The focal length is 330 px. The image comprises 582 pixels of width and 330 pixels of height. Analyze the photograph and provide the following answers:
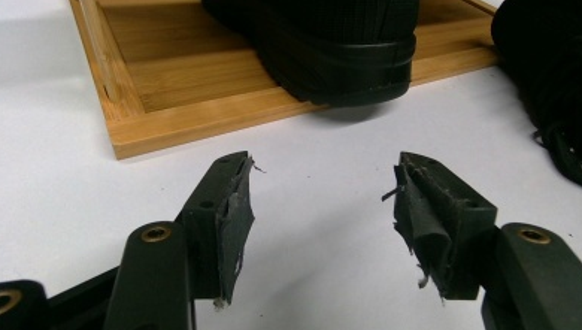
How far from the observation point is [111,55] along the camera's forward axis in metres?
0.21

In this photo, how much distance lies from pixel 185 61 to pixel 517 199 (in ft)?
0.75

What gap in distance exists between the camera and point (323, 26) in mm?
176

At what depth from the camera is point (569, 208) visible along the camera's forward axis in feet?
0.62

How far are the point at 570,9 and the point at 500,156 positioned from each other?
5.04 inches

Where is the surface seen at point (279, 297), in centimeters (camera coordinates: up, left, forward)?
(-5.2, 0.4, 12.8)

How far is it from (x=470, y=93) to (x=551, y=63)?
0.06m

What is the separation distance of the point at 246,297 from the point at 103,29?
0.22m

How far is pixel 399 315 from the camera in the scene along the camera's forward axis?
0.13m

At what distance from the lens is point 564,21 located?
232mm

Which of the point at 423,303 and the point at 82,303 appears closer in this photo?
the point at 82,303

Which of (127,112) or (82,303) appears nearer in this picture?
(82,303)

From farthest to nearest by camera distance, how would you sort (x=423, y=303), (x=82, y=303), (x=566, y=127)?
(x=566, y=127) → (x=423, y=303) → (x=82, y=303)

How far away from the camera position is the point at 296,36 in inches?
7.40

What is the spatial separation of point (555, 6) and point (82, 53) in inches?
13.67

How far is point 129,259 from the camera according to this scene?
6.2cm

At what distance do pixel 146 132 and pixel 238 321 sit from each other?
103 mm

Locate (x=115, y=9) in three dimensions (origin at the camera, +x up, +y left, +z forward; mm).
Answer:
(125, 141, 260)

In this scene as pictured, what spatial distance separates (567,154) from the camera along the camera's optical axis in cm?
21.1

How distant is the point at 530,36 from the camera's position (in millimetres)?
257

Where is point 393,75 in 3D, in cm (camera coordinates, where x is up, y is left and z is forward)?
(5.2, -5.9, 18.6)

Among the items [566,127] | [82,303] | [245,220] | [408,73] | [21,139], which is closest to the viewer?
[82,303]

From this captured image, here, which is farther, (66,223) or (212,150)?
(212,150)
